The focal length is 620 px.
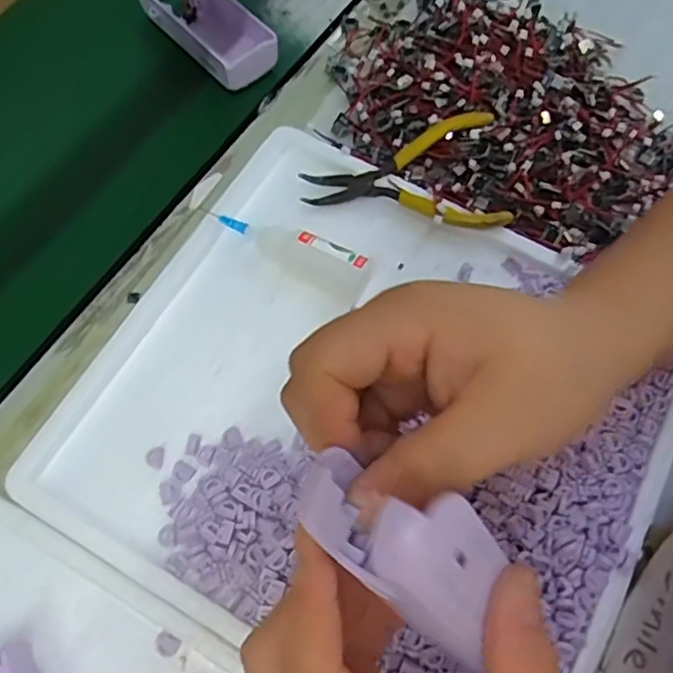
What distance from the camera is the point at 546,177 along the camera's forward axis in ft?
1.223

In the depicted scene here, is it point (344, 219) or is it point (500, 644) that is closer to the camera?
point (500, 644)

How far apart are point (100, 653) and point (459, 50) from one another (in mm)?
380

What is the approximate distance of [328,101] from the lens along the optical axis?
413 millimetres

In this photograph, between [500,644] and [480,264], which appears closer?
[500,644]

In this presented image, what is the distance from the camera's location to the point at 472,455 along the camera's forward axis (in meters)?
0.178

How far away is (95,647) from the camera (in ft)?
0.907

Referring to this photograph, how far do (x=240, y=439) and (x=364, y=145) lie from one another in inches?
8.05

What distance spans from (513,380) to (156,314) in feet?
0.705

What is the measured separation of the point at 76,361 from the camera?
342mm

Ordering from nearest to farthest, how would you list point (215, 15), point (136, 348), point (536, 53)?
point (136, 348)
point (536, 53)
point (215, 15)

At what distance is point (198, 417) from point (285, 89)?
0.239 m

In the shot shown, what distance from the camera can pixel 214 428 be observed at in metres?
0.314

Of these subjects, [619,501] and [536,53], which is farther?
[536,53]

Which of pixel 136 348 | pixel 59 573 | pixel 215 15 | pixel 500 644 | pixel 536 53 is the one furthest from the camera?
pixel 215 15

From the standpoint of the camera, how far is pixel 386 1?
0.458 metres

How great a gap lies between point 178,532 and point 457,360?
0.573 ft

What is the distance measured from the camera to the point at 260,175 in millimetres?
364

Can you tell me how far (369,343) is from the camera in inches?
7.23

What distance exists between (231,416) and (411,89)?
0.753 feet

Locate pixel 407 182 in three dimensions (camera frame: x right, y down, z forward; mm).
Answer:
(41, -90, 362)

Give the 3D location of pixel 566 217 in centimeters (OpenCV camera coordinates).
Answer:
(13.6, -7.0, 36.8)

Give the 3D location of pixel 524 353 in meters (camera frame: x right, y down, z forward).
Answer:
(0.056, 0.005, 0.187)
